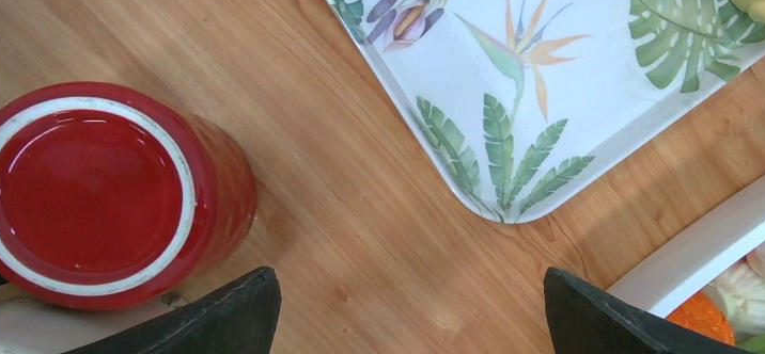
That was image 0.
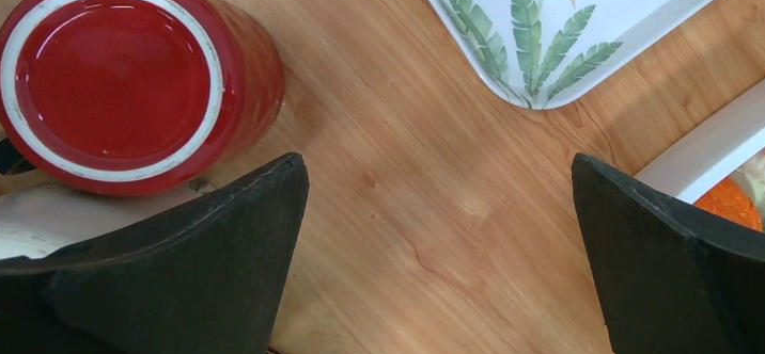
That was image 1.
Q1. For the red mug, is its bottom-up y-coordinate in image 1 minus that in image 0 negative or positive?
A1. positive

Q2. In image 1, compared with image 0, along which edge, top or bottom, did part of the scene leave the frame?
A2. top

